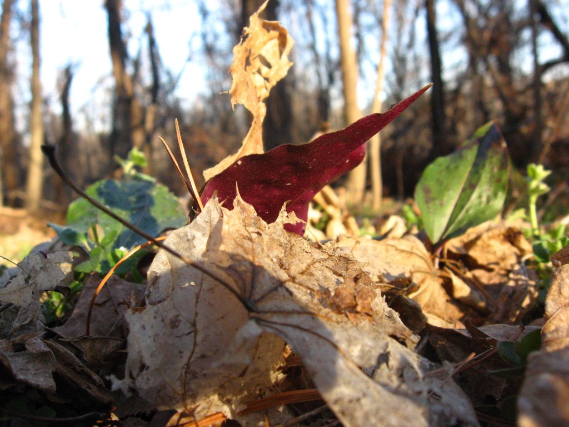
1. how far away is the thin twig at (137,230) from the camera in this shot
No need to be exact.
11 cm.
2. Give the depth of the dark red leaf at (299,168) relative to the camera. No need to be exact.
I'd say 15 cm.
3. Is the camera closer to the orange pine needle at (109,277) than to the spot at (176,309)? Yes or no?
No.
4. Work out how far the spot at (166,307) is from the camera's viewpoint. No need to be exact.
Its depth is about 13 cm.
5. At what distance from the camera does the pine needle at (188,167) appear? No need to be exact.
14 cm from the camera.
